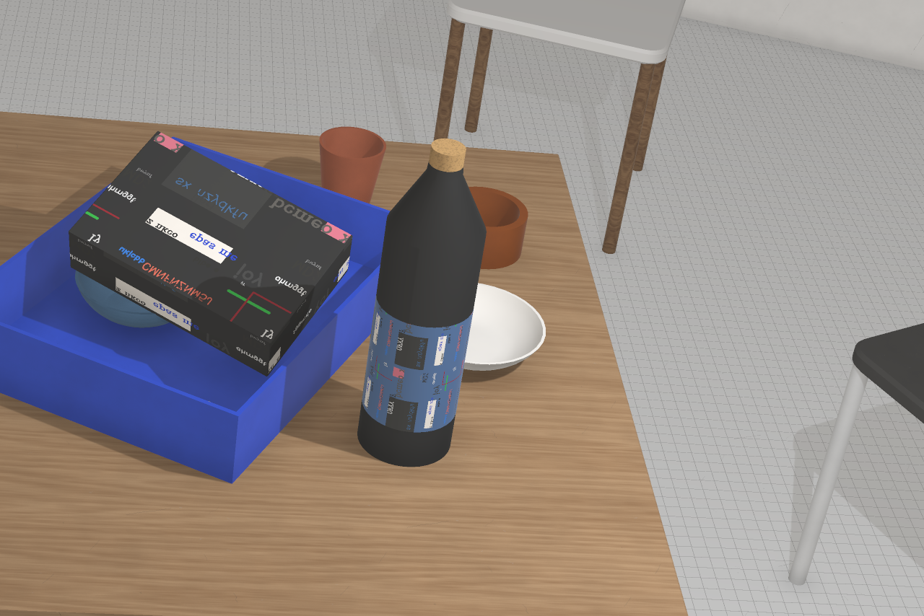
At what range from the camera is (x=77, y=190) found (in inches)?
82.91

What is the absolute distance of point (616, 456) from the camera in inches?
72.27

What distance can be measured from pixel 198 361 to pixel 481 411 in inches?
10.91

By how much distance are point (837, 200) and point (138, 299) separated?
8.884 feet

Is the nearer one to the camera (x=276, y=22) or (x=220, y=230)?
(x=220, y=230)

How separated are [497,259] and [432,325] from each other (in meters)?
0.400

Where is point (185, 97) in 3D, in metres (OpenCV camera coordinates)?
(-0.611, -0.466, 4.279)

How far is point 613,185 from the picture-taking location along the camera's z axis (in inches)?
165.91

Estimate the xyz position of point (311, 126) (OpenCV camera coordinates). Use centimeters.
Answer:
(-33.0, -39.7, 424.5)

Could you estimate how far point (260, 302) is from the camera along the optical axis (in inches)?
71.24

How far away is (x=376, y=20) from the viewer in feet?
15.581

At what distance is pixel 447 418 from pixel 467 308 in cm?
11.9

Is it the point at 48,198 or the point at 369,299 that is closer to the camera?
the point at 369,299

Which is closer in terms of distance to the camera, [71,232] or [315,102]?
[71,232]

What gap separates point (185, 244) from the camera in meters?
1.834

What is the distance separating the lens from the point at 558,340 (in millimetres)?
1989

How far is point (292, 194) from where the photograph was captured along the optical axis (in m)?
2.047
